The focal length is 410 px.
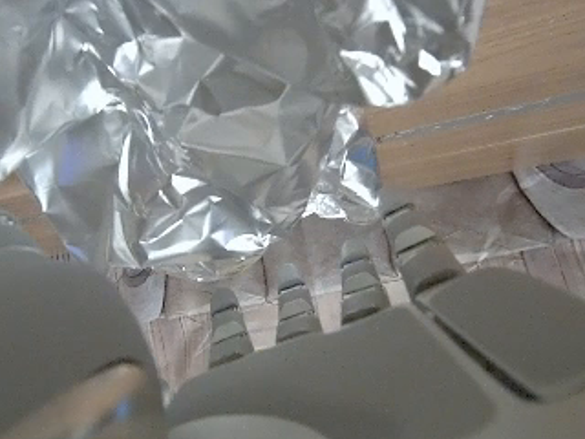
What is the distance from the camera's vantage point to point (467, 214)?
0.567 meters

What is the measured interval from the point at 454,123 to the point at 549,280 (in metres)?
0.300

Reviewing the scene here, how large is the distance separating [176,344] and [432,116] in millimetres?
517

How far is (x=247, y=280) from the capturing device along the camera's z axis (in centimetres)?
62.2

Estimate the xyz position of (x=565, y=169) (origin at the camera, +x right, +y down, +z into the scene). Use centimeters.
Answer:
(33.3, -5.6, 56.0)

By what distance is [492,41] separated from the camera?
8.40 inches

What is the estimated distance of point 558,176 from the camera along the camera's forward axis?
0.559 meters

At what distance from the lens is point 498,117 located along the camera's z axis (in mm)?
335

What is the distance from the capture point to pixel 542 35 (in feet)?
0.722

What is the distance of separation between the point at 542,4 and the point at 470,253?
399 millimetres

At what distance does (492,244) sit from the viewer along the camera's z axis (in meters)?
0.551

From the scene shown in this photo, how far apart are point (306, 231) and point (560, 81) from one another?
369 mm

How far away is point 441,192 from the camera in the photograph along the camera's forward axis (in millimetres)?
581

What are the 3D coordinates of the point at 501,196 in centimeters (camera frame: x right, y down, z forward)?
(26.3, -2.6, 56.5)

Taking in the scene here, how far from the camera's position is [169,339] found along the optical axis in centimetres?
65.0

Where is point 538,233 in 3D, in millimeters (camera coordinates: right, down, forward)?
(296, 17, 545)
